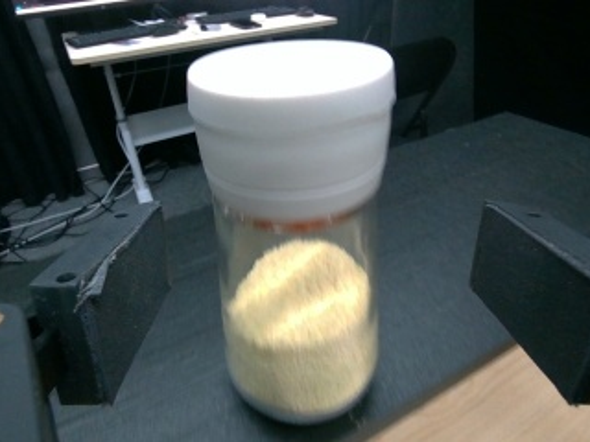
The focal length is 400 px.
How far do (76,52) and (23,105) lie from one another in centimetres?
52.7

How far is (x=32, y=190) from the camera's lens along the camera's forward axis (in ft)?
6.518

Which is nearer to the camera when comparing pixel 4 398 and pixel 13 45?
pixel 4 398

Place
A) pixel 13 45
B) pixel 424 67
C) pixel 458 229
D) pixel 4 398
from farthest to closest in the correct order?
pixel 13 45 > pixel 424 67 > pixel 458 229 > pixel 4 398

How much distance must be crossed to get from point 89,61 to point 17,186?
82.7 cm

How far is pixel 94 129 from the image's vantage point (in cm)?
205.8

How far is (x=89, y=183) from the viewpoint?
2115 millimetres

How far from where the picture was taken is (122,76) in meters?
1.962

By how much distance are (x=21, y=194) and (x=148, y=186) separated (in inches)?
26.91

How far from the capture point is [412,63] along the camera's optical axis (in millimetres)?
1096

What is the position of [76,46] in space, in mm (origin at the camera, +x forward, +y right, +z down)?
(1780, -989, -788)

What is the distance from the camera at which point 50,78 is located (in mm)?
2086

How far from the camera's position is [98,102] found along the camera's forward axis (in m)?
2.039

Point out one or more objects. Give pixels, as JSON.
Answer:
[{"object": "jar", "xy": [294, 229]}]

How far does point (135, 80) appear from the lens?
78.47 inches

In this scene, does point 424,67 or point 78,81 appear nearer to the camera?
point 424,67

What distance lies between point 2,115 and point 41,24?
1.640ft

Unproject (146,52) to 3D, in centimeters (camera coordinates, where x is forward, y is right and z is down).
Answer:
(171.5, -64.3, -73.1)
